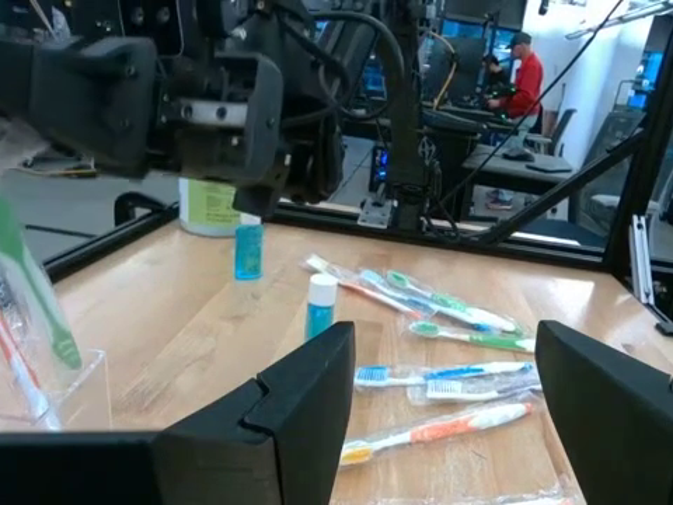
Give the fingertip-relative position of the station at (46, 386), gripper frame. (in centimetres)
left 19.4; down 8.7; forward 9.9

